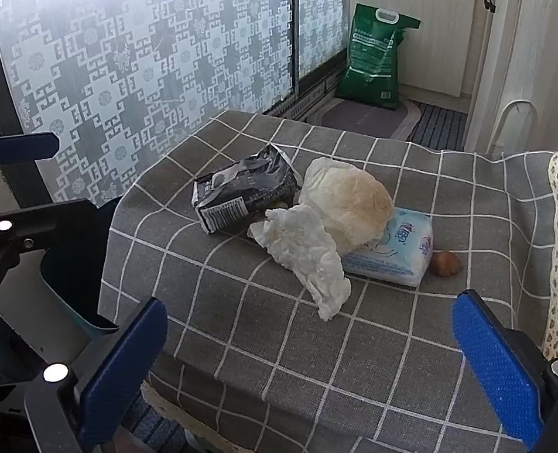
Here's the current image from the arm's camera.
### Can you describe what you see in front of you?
I see a table covered with a checked cloth, with a small pile of packets, crumpled pale items and a little round object on it. Behind it are patterned panels on the left and a large bag standing on the floor near a doorway. My gripper's two fingers show at the lower left and right.

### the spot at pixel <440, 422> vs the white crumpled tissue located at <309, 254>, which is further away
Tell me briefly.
I think the white crumpled tissue located at <309, 254>.

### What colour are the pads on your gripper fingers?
Blue

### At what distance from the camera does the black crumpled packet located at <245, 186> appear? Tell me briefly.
I'd say 240 millimetres.

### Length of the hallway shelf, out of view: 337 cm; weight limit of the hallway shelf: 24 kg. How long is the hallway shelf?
337 cm

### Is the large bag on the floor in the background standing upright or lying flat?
Standing upright

